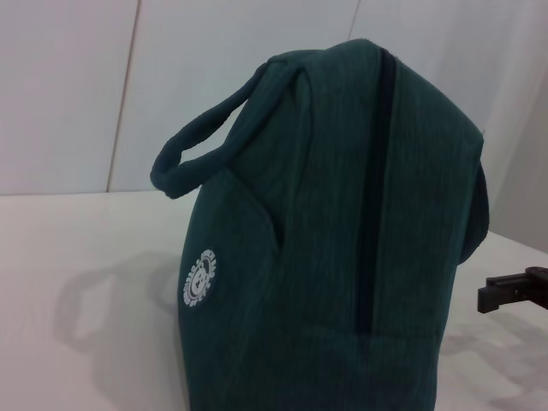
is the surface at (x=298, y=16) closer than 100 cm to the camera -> yes
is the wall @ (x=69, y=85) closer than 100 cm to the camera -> yes
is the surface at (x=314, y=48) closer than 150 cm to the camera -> yes
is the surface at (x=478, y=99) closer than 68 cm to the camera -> no
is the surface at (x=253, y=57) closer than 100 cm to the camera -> yes
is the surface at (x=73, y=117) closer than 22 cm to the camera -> no
